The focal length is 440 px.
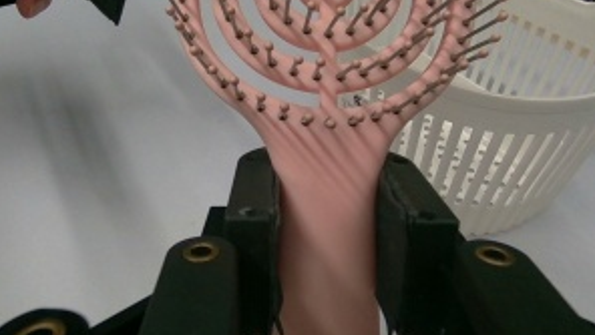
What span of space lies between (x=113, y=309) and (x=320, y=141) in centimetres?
18.2

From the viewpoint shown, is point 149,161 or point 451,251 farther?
point 149,161

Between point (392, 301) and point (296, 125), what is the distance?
0.04 meters

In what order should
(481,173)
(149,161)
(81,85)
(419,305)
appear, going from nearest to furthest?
(419,305)
(481,173)
(149,161)
(81,85)

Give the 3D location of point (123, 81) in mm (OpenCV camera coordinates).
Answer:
(-139, -69, 341)

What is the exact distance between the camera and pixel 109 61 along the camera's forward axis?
36.0 cm

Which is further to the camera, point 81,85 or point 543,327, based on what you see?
point 81,85

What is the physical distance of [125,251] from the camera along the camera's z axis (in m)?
0.24

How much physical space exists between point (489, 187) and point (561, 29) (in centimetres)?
9.3

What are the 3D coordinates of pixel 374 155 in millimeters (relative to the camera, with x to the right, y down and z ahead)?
(15, -2, 84)

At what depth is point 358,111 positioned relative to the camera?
7.9 centimetres

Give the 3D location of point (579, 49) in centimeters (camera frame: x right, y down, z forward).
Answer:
(14.0, -5.9, 21.9)

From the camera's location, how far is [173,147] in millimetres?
290

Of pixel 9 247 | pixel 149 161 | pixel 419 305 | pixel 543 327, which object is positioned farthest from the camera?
pixel 149 161

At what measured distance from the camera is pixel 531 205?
226mm

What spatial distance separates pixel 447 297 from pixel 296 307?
0.03 metres

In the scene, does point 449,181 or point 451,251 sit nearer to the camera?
point 451,251

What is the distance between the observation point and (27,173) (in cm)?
27.5

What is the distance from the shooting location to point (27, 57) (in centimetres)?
36.5

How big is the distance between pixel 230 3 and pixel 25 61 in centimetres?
36.6

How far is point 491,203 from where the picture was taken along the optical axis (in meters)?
0.22

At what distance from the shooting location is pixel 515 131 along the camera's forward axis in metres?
0.17

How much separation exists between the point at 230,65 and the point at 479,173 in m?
0.23
